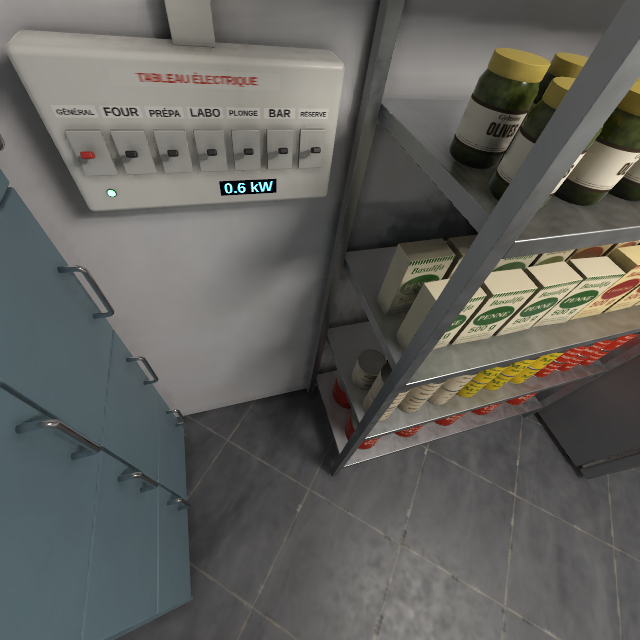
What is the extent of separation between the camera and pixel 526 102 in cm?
41.5

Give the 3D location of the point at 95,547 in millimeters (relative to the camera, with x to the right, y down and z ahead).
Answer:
(-390, 395, 545)

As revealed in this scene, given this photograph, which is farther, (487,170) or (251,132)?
(251,132)

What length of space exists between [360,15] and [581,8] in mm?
460

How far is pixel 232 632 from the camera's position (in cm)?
111.0

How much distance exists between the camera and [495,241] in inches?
14.60

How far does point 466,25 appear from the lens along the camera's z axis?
57.8cm

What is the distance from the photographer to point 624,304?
2.962ft

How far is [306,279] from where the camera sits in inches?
39.57

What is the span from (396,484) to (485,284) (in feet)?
3.846

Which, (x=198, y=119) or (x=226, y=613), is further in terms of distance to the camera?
(x=226, y=613)

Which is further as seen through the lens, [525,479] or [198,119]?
[525,479]

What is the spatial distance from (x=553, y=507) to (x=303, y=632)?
123.6cm

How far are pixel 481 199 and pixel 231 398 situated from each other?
139.7cm

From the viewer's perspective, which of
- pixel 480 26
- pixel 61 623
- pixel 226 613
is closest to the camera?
pixel 61 623

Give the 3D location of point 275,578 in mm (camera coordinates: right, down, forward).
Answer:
(-172, 998, 1211)

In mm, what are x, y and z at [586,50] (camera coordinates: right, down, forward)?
(576, -582, 678)

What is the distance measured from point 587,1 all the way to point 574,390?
144.4 centimetres

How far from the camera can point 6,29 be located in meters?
0.429

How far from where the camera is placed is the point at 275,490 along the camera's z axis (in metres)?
1.391

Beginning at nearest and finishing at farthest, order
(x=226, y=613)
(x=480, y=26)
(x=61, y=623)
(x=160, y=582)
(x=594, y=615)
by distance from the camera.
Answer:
(x=61, y=623) → (x=480, y=26) → (x=160, y=582) → (x=226, y=613) → (x=594, y=615)

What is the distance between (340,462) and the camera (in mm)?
1245

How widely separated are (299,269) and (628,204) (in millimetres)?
718
